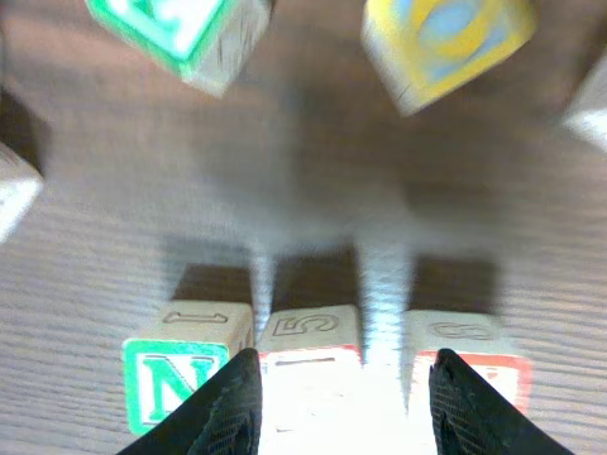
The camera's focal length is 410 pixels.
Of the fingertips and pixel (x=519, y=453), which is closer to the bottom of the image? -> Pixel (x=519, y=453).
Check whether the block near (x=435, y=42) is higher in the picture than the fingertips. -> Yes.
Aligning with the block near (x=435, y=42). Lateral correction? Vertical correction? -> 2.3 centimeters to the right and 6.9 centimeters up.
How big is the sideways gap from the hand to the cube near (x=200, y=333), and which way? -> 3.9 centimeters to the left.
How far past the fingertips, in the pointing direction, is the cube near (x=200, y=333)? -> 2.1 centimeters.
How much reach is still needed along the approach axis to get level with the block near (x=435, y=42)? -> 3.8 centimeters.
